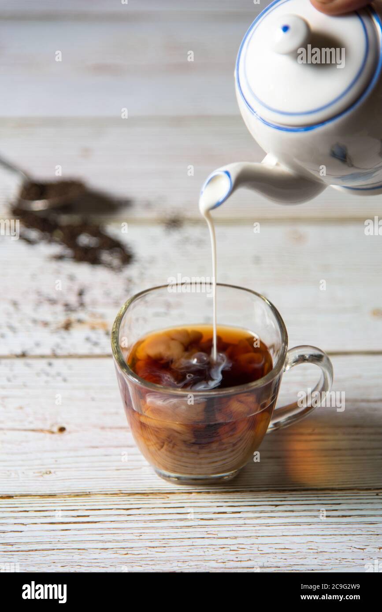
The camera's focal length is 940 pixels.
the teapot spout len - 52 millimetres.
further back: the teapot spout or the pile of dry tea leaves - The pile of dry tea leaves.
the glass tea cup at (214, 412) aperture needed - 90 millimetres.
width (the teapot spout) - 17 millimetres.
depth of the dark tea in cup at (191, 414) - 401 millimetres.
breadth of the glass cup handle - 22 millimetres.
